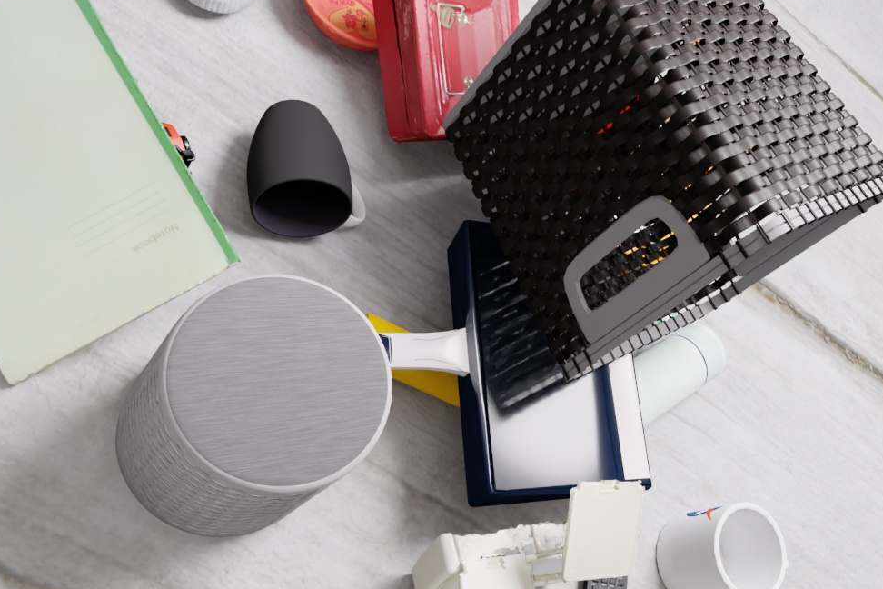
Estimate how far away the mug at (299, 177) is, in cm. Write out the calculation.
Edge pixels: (302, 100), (302, 238)
True size ≈ 12.1 cm
Size in pixels = 238 - 100 = 138 px
Focal length ≈ 830 px
Depth = focal length × true size / size in pixels = 830 × 12.1 / 138 = 72.8 cm
